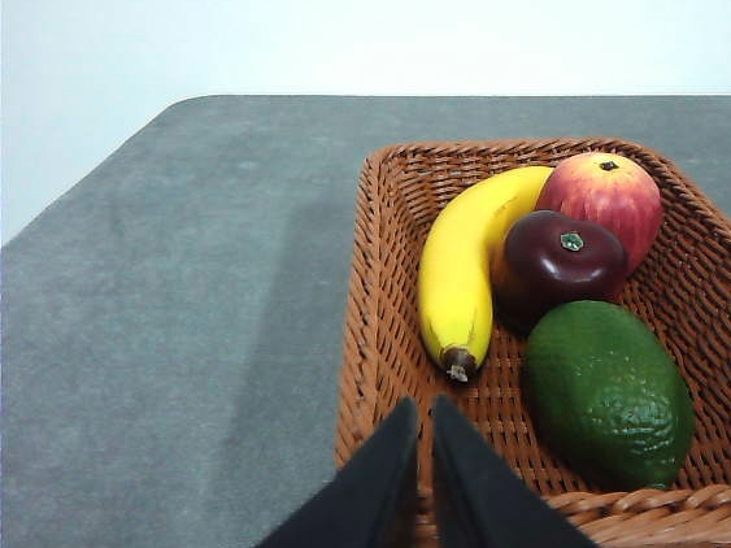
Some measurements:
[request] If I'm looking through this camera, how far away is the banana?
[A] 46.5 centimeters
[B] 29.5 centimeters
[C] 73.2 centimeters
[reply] [B] 29.5 centimeters
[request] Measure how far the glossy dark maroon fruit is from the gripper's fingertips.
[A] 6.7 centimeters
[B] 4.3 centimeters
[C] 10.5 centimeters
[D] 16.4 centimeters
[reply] [D] 16.4 centimeters
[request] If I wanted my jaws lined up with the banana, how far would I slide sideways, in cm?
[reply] 1.7 centimeters to the right.
